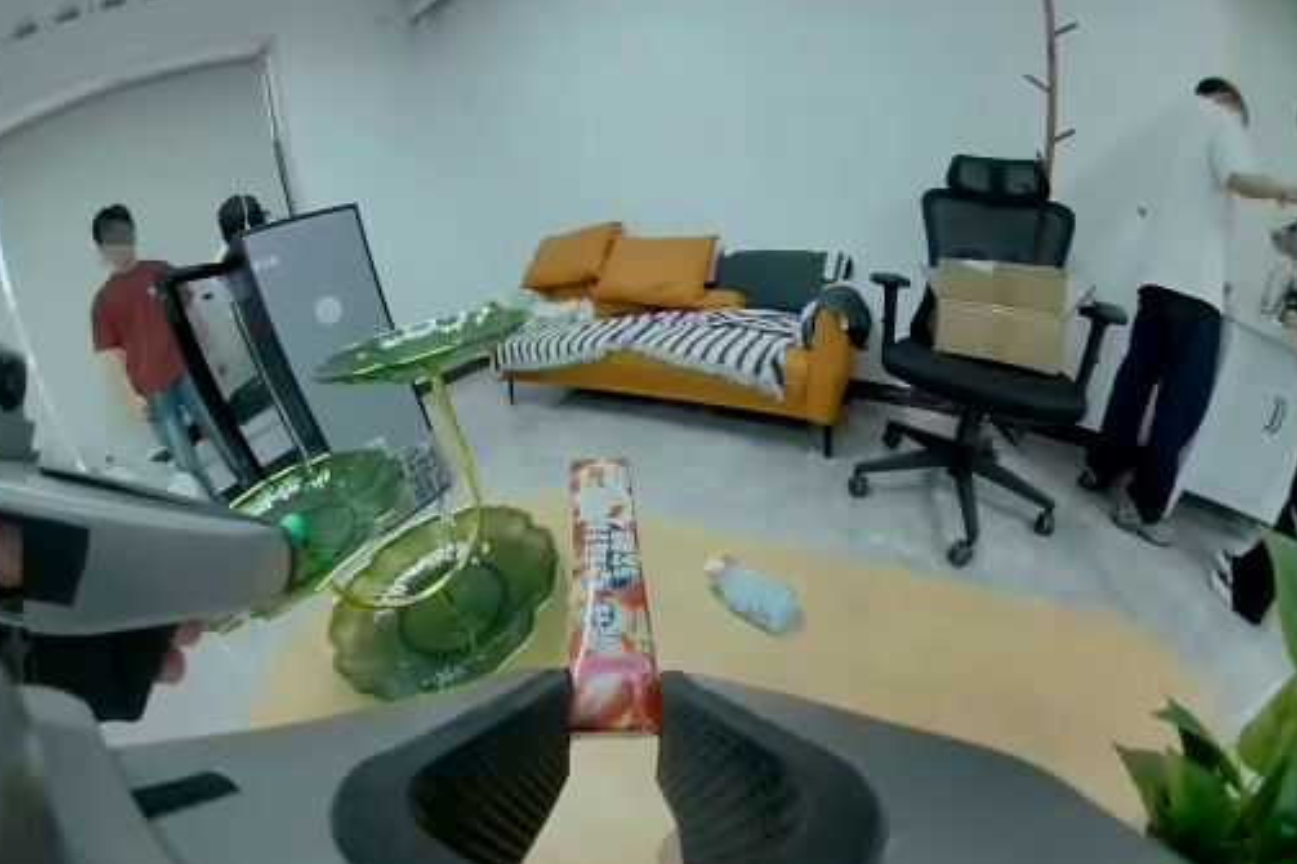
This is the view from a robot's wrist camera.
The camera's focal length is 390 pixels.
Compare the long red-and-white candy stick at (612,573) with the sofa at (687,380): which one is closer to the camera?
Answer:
the long red-and-white candy stick
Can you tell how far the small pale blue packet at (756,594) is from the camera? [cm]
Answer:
32 cm
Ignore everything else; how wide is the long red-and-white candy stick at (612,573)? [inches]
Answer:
1 in
